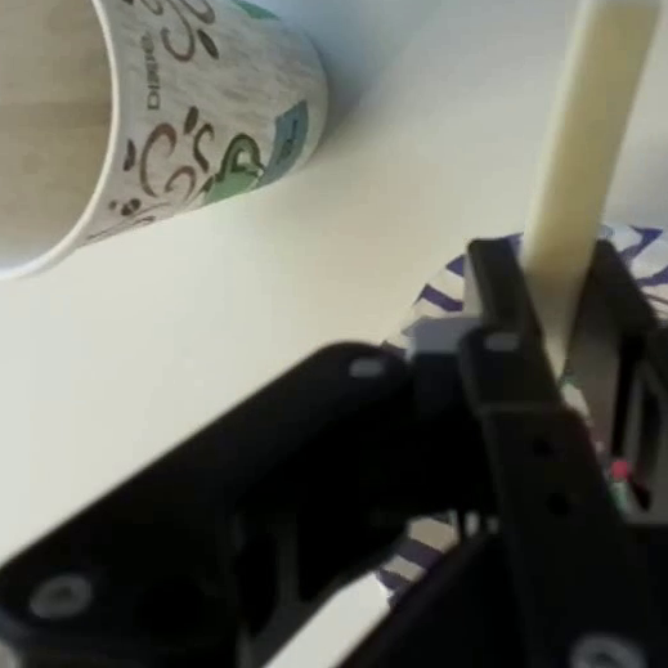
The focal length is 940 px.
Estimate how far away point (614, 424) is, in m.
0.140
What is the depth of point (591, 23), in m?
0.139
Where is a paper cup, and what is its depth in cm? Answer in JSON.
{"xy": [216, 89], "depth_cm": 24.0}
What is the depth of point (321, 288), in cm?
31.7
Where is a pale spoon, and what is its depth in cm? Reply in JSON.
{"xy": [596, 113], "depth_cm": 14.5}
